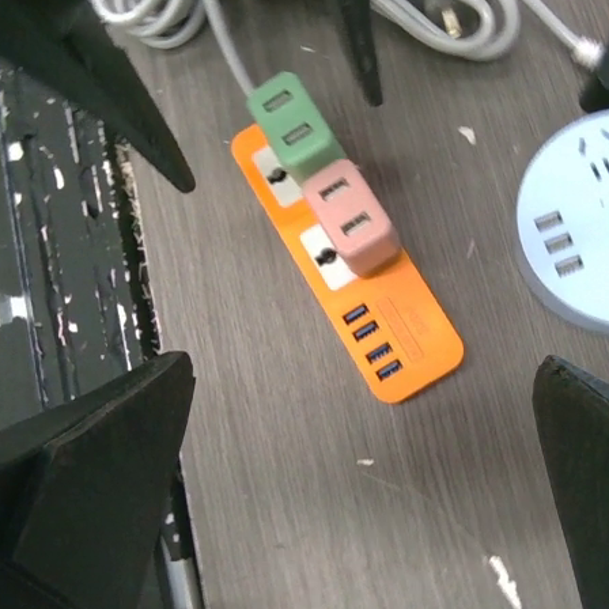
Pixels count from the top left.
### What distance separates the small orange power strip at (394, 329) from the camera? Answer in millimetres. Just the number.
280

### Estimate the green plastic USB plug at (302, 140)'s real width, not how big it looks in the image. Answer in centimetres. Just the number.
2.5

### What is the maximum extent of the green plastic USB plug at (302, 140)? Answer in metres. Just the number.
0.045

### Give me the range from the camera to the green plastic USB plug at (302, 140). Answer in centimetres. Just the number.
24.9

